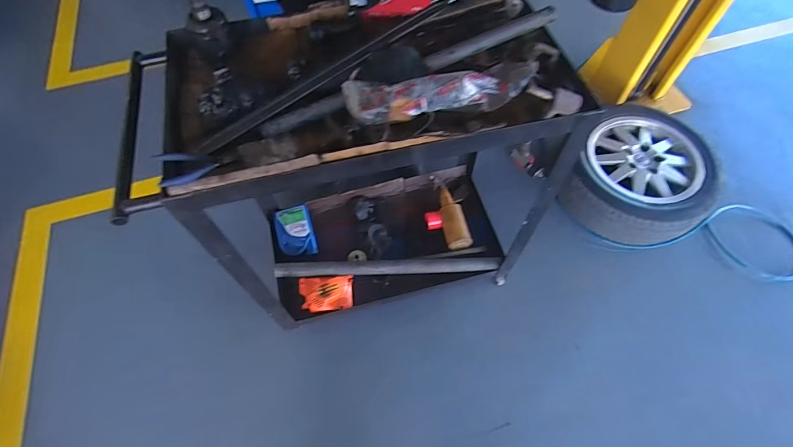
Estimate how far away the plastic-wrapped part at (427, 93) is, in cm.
75.9
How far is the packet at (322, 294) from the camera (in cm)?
132.5
